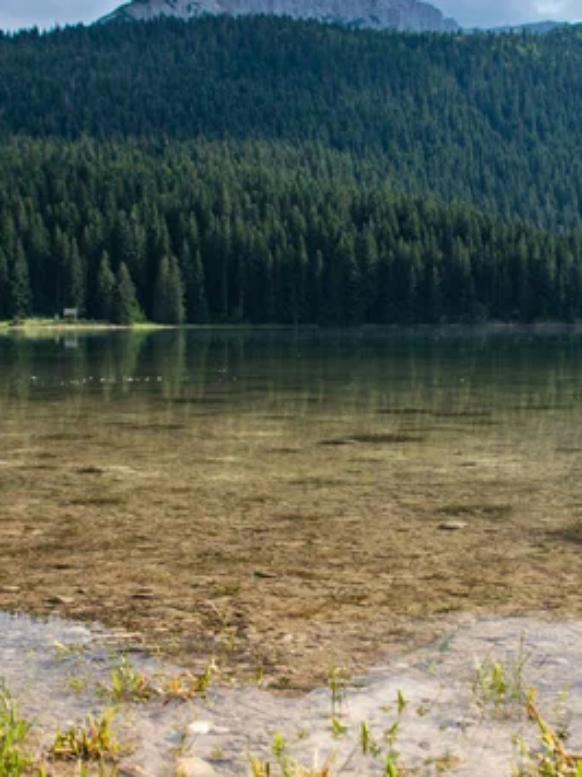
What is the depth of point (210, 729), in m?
5.957
